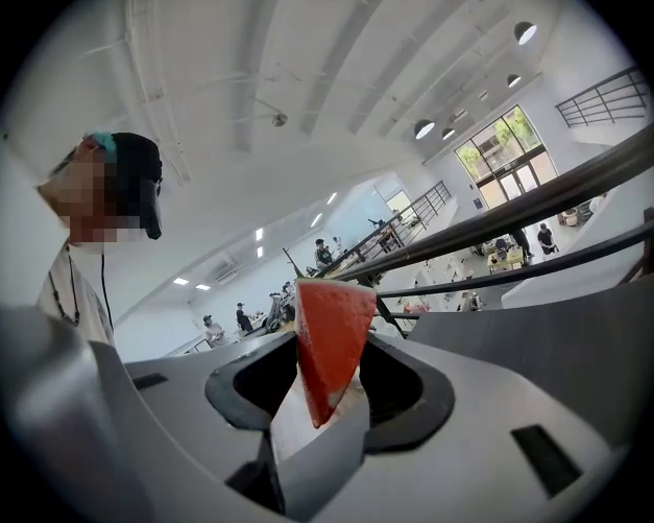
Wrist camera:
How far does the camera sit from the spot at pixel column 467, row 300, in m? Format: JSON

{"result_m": 3.71}

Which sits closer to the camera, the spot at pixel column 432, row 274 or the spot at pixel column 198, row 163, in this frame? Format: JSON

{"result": "spot at pixel column 198, row 163"}

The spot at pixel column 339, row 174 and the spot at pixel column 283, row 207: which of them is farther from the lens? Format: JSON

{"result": "spot at pixel column 339, row 174"}

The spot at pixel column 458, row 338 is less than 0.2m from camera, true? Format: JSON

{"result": false}

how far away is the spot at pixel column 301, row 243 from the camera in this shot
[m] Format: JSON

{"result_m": 7.01}

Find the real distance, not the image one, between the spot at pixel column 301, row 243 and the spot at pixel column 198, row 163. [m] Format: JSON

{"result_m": 5.32}

